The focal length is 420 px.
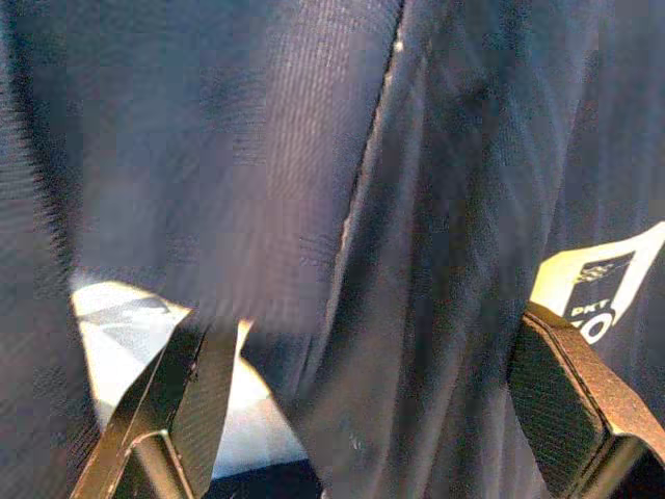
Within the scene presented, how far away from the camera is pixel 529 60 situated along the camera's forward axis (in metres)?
0.085

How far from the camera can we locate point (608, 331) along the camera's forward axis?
0.435ft

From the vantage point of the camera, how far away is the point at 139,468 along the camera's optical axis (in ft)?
0.212

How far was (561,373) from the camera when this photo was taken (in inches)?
3.15

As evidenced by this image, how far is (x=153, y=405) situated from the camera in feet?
0.231

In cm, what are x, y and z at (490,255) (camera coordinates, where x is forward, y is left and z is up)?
(9.2, -3.5, -0.3)

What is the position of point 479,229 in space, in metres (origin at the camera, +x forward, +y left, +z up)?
(0.092, -0.032, 0.003)

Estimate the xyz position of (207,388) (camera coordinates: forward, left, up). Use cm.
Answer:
(7.7, 2.3, -2.7)

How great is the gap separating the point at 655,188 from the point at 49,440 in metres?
0.147

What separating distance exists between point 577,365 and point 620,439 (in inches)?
0.56

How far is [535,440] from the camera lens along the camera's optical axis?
3.50 inches

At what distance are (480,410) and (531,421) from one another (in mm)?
15

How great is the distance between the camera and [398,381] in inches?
4.17

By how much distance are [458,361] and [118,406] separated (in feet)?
0.239

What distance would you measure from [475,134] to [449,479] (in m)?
0.090

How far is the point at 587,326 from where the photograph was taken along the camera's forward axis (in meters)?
0.123

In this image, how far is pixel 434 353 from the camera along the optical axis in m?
0.103

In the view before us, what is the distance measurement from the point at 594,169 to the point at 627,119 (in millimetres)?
13
